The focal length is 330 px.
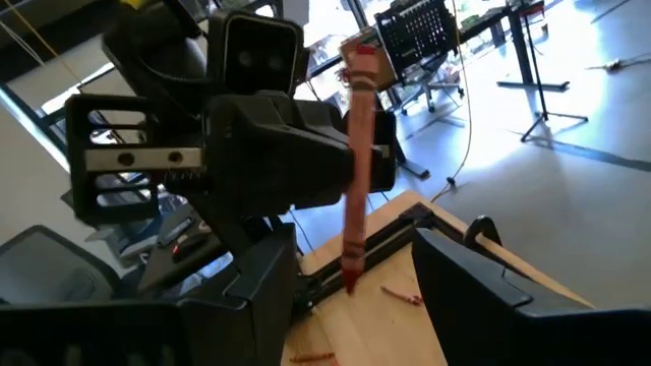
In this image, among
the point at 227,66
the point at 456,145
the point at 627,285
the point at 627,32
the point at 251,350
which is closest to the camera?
the point at 251,350

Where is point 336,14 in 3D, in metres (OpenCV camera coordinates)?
(0.043, -1.814, 3.530)

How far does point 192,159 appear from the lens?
0.156m

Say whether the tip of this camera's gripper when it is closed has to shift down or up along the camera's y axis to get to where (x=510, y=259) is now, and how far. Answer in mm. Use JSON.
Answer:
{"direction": "down", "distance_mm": 110}

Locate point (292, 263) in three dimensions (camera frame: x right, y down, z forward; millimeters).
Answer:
(-12, 23, 96)

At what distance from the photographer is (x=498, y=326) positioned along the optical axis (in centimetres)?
6.3

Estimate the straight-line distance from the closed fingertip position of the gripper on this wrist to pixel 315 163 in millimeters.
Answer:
35

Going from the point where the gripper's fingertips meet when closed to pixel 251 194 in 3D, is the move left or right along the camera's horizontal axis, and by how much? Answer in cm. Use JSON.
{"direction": "left", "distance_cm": 4.8}

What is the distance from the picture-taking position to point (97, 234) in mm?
2412

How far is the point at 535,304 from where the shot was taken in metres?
0.060

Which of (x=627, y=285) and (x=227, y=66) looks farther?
(x=627, y=285)

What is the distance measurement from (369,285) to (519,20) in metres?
2.754

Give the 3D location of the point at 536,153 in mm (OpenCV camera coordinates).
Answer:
(1349, -201, 2163)

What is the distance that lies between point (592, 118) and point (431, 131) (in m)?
1.259

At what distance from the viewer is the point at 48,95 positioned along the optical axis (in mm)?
2979

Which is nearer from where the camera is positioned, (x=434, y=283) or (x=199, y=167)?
(x=434, y=283)

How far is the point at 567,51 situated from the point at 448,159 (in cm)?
180.0

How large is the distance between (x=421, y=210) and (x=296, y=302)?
0.341 m

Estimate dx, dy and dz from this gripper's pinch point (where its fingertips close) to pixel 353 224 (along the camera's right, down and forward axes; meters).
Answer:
(-0.003, -0.005, 0.004)

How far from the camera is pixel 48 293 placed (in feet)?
5.090

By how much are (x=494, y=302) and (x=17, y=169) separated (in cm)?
381.4

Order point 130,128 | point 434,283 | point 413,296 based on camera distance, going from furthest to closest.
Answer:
point 413,296, point 130,128, point 434,283

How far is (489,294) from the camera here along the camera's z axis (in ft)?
0.215

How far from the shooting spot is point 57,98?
300.7cm

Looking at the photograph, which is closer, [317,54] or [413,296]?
[413,296]

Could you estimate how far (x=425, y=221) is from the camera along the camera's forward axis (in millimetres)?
726

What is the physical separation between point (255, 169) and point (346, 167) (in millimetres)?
55
